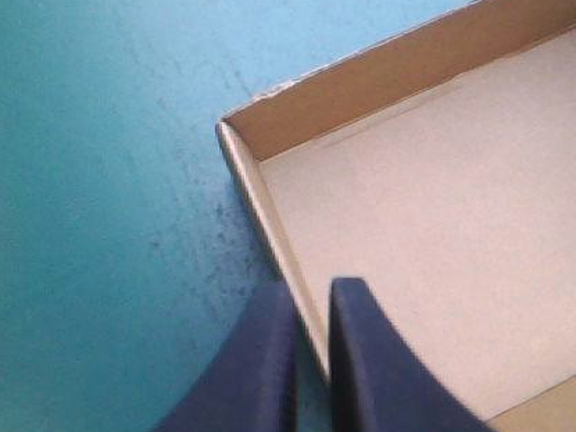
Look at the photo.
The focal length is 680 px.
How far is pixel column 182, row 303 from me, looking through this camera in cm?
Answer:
39.3
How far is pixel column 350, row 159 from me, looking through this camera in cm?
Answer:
40.6
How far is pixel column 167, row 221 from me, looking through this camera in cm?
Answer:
40.0
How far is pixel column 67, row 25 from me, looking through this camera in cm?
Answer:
41.8
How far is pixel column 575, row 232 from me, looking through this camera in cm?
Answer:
39.9
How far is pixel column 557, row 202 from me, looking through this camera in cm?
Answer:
40.3
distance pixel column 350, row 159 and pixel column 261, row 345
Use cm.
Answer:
31.8
